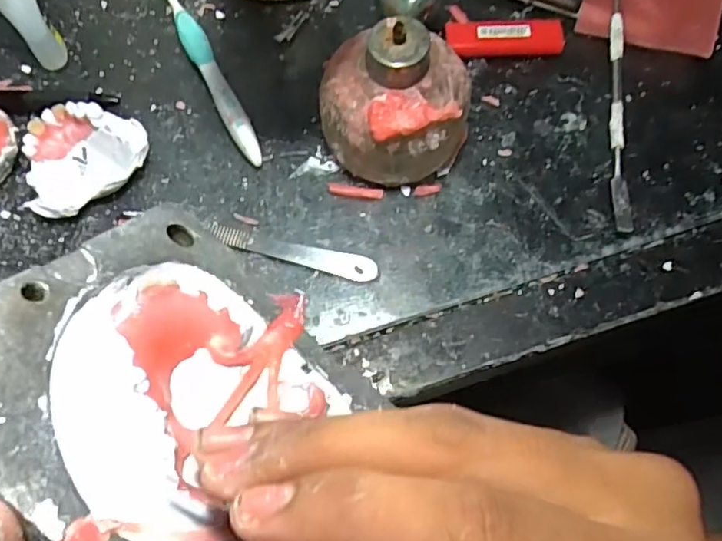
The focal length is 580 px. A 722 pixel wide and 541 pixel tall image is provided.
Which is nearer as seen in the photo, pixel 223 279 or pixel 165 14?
pixel 223 279

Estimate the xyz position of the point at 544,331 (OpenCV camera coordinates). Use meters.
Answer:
(0.091, 0.031, 0.292)

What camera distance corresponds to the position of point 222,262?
21.0 centimetres

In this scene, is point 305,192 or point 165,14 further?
point 165,14

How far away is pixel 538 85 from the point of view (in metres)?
0.345

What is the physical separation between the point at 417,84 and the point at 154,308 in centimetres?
16.9

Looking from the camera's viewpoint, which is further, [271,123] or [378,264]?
[271,123]

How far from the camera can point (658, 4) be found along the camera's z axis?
13.59 inches

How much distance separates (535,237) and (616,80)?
10.5 centimetres

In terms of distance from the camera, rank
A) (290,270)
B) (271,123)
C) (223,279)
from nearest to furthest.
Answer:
(223,279)
(290,270)
(271,123)

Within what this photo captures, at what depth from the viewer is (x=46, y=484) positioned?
0.128 m

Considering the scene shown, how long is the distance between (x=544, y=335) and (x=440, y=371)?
55 millimetres

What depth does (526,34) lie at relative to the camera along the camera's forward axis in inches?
13.54

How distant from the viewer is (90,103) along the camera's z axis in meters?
0.307

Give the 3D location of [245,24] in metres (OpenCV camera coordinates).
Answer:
(-0.071, -0.152, 0.362)

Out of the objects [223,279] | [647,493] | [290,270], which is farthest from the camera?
[290,270]

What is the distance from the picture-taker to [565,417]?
442 mm

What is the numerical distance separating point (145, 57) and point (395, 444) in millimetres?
311

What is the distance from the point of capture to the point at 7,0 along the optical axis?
0.306 metres

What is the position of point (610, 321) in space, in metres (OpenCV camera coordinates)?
(0.124, 0.026, 0.294)

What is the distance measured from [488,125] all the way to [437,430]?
0.803 ft

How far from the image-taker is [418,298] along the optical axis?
29.8cm

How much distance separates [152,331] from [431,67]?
0.186m
